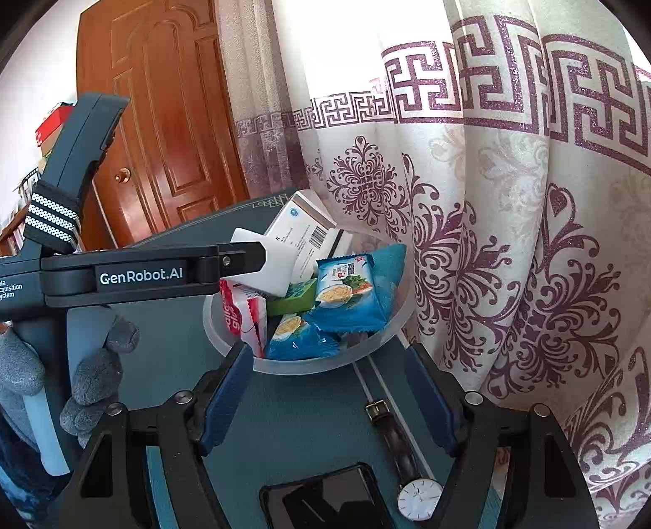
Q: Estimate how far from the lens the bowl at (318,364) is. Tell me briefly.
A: The distance between the lens and the bowl at (318,364) is 17.2 cm.
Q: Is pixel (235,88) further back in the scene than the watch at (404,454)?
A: yes
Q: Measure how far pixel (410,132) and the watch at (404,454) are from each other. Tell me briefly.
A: The direct distance between pixel (410,132) and the watch at (404,454) works out to 19.2 cm.
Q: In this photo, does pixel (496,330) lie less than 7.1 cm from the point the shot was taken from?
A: no
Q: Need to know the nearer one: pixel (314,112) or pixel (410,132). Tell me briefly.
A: Of pixel (314,112) and pixel (410,132), nearest the camera position is pixel (410,132).
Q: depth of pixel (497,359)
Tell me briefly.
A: The range from the camera to pixel (497,359) is 13.7 cm.
